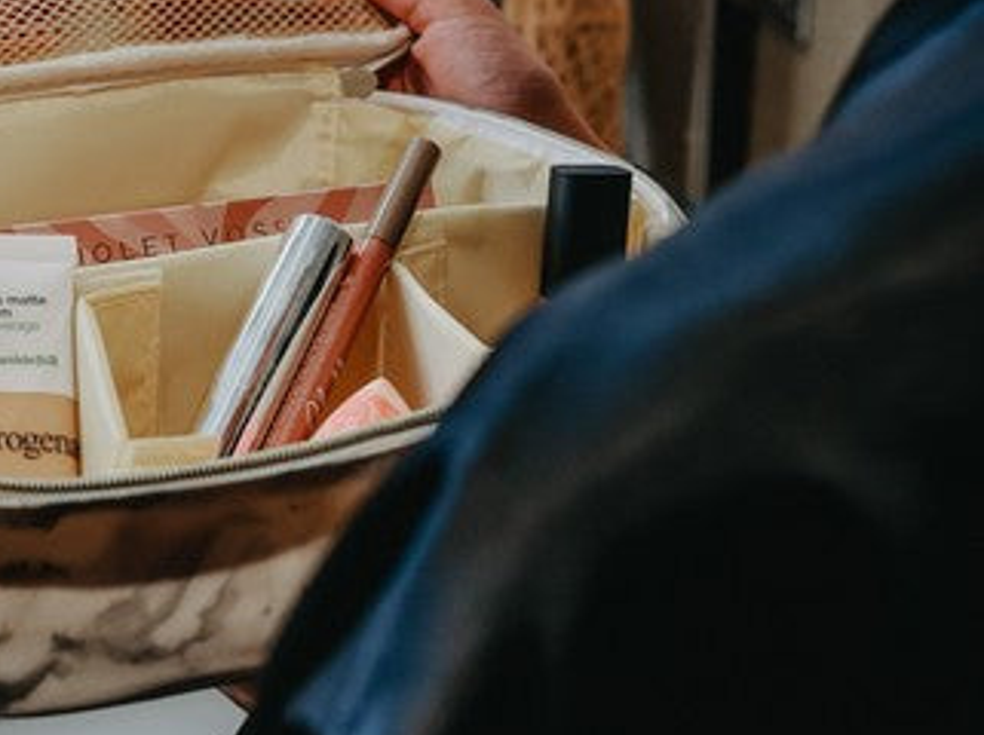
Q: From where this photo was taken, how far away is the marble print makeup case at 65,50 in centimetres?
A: approx. 117.9 centimetres
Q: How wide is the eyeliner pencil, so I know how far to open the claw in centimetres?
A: approx. 1.0 centimetres
